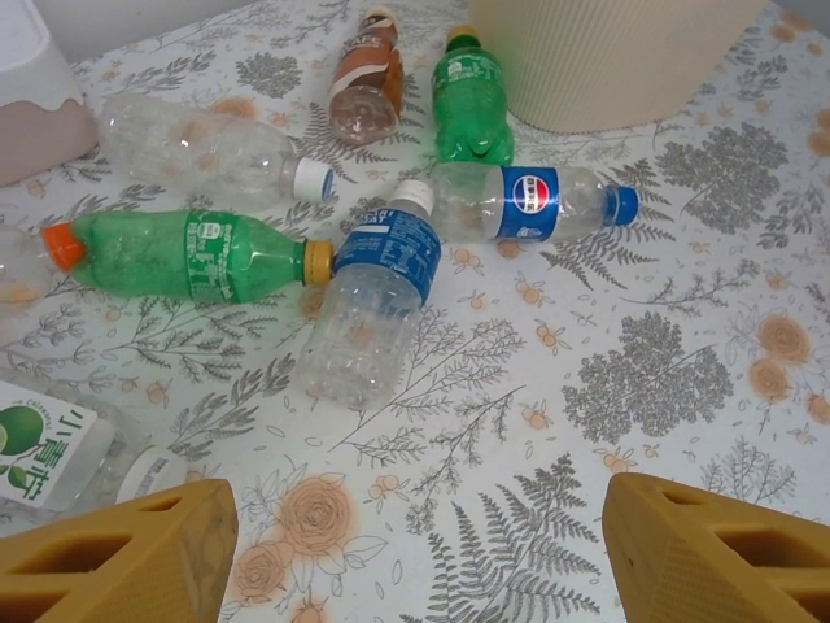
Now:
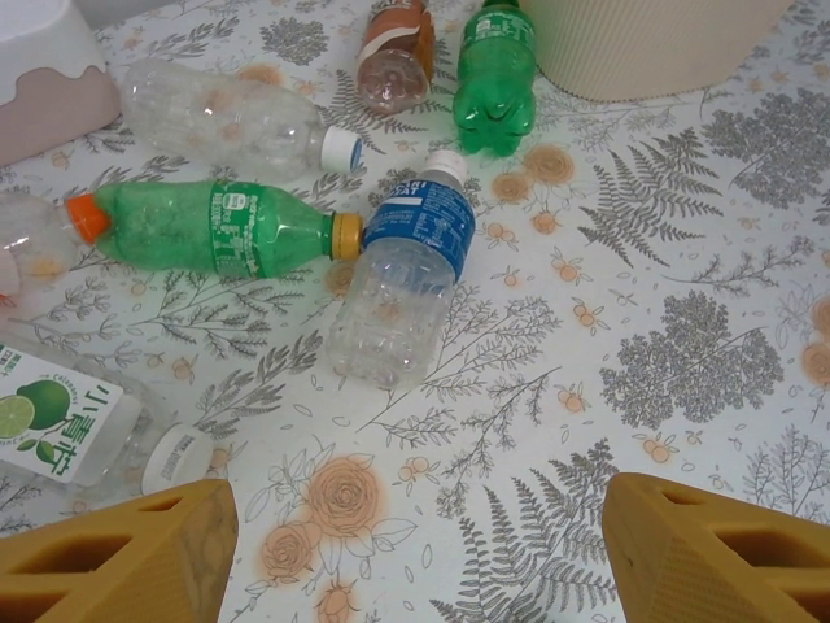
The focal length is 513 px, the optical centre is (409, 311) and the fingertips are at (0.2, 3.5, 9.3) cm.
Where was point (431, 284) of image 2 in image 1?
[397, 308]
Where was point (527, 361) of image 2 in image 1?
[492, 380]
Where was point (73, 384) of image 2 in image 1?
[46, 410]
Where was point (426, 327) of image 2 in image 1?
[394, 349]
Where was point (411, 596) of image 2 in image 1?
[382, 612]
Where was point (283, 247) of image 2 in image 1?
[257, 273]
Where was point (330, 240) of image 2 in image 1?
[302, 266]
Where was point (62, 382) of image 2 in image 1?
[36, 407]
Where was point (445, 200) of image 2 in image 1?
[411, 228]
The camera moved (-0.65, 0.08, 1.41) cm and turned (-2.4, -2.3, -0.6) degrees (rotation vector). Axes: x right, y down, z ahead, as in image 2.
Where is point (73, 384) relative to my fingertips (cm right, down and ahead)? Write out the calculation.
Same point in image 1: (46, 410)
Lens distortion: small
With the camera's turn undone = (46, 410) rotated by (2.4, 2.3, 0.6) degrees = (78, 382)
Parallax in x = 78 − 73 = 5 px, too small to triangulate
Depth by eye ≈ 27.2 cm
Right of the camera ≈ -18.1 cm
Down from the camera ≈ 3.9 cm
From the fingertips = (right, down, depth) − fingertips = (-18.1, 3.9, 27.2) − (0.2, 3.5, 9.3) = (-18.3, 0.4, 17.9) cm
Between the fingers? no
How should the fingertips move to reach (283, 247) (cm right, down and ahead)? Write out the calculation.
Same point in image 1: (257, 273)
Lens distortion: small
With the camera's turn undone = (257, 273) rotated by (2.4, 2.3, 0.6) degrees = (279, 250)
Parallax in x = 279 − 283 = -4 px, too small to triangulate
Depth by eye ≈ 31.3 cm
Right of the camera = (x − centre x) × depth ÷ focal length = (283 − 409) × 31.3 ÷ 513 = -7.7 cm
Down from the camera = (y − centre y) × depth ÷ focal length = (247 − 311) × 31.3 ÷ 513 = -3.9 cm
From the fingertips = (right, down, depth) − fingertips = (-7.7, -3.9, 31.3) − (0.2, 3.5, 9.3) = (-7.9, -7.4, 22.0) cm
Between the fingers? no
